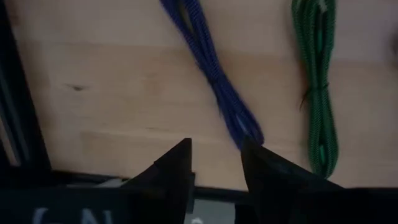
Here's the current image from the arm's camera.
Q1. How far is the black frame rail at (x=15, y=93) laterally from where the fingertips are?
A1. Left: 21.1 centimeters.

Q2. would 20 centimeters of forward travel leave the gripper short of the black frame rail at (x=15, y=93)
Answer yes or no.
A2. No.

